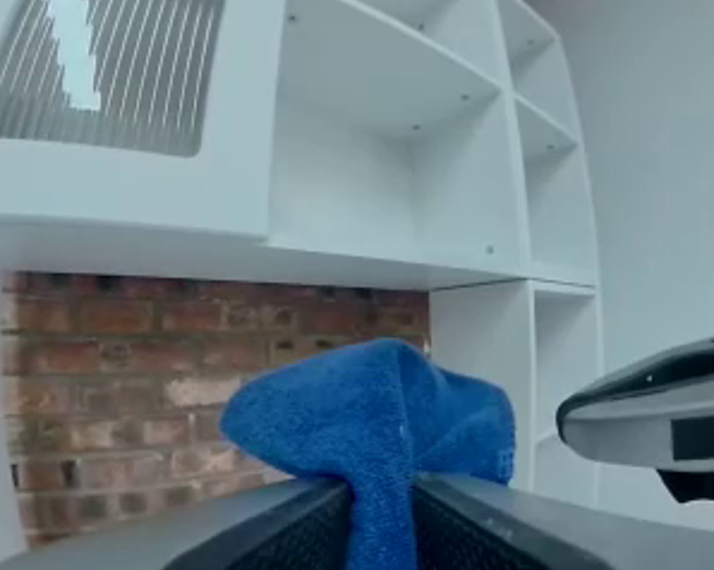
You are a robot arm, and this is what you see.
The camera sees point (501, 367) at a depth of 55 cm.
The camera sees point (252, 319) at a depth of 60 cm.
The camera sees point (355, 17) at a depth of 41 cm.
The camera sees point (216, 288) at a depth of 57 cm.
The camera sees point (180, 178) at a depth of 25 cm.
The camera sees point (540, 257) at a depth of 76 cm.
